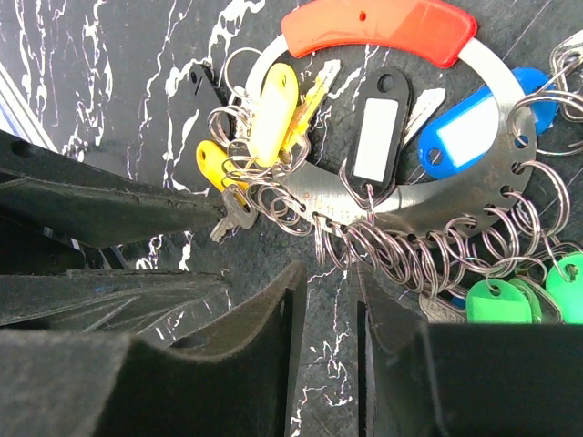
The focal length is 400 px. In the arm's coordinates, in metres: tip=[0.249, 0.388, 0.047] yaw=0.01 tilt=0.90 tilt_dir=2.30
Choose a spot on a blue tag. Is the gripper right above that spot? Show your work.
Blue tag: pixel (457, 137)
Where the gripper would land: (370, 250)
Gap right in the picture ≈ 0.037 m
Gap up in the picture ≈ 0.049 m
Picture right, in the arm's axes = (cos(yaw), sin(yaw)) = (cos(0.01), sin(0.01)) = (1.000, 0.010)
Picture up, in the arm's axes = (-sin(yaw), cos(yaw)) = (-0.010, 1.000)
Move = gap right × picture right + gap up × picture up = 0.037 × (1.000, 0.010) + 0.049 × (-0.010, 1.000) = (0.037, 0.049) m
Goal = tip + move = (0.249, 0.388) + (0.037, 0.049) = (0.286, 0.437) m
Distance to move = √(0.037² + 0.049²) = 0.061 m
Lined up (within 0.02 m)? 0.061 ≥ 0.02, so no
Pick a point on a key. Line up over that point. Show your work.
Key: pixel (304, 113)
Where the gripper would land: (370, 250)
Gap right in the picture ≈ -0.029 m
Gap up in the picture ≈ 0.057 m
Picture right, in the arm's axes = (cos(yaw), sin(yaw)) = (cos(0.01), sin(0.01)) = (1.000, 0.010)
Picture up, in the arm's axes = (-sin(yaw), cos(yaw)) = (-0.010, 1.000)
Move = gap right × picture right + gap up × picture up = -0.029 × (1.000, 0.010) + 0.057 × (-0.010, 1.000) = (-0.030, 0.057) m
Goal = tip + move = (0.249, 0.388) + (-0.030, 0.057) = (0.219, 0.445) m
Distance to move = √((-0.030)² + 0.057²) = 0.064 m
Lined up before moving (within 0.02 m)? 0.064 ≥ 0.02, so no
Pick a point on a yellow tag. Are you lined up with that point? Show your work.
Yellow tag: pixel (277, 104)
Where the gripper would land: (370, 250)
Gap right in the picture ≈ -0.038 m
Gap up in the picture ≈ 0.061 m
Picture right, in the arm's axes = (cos(yaw), sin(yaw)) = (cos(0.01), sin(0.01)) = (1.000, 0.010)
Picture up, in the arm's axes = (-sin(yaw), cos(yaw)) = (-0.010, 1.000)
Move = gap right × picture right + gap up × picture up = -0.038 × (1.000, 0.010) + 0.061 × (-0.010, 1.000) = (-0.039, 0.061) m
Goal = tip + move = (0.249, 0.388) + (-0.039, 0.061) = (0.210, 0.449) m
Distance to move = √((-0.039)² + 0.061²) = 0.072 m
Lined up (within 0.02 m)? 0.072 ≥ 0.02, so no
